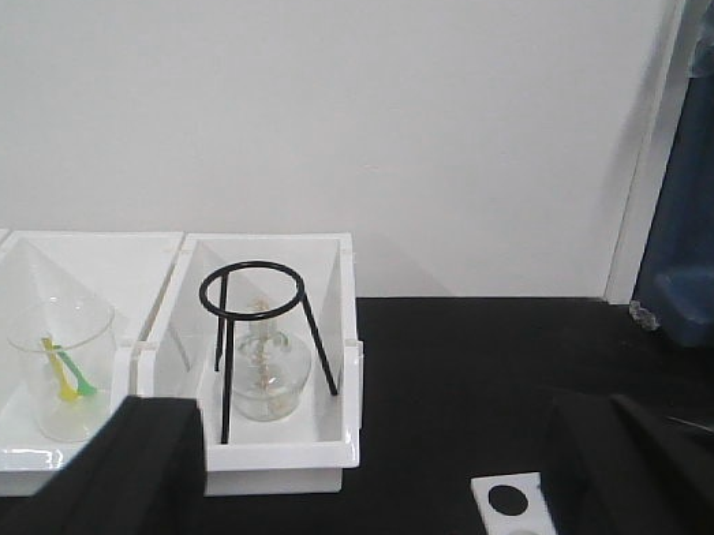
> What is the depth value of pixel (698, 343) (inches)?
about 25.7 inches
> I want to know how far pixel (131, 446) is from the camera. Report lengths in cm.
about 9.5 centimeters
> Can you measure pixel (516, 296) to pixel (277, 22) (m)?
about 0.387 meters
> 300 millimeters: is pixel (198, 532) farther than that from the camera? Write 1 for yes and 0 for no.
1
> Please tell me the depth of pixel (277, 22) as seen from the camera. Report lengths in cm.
about 60.6 centimeters
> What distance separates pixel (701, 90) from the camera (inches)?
about 24.1 inches
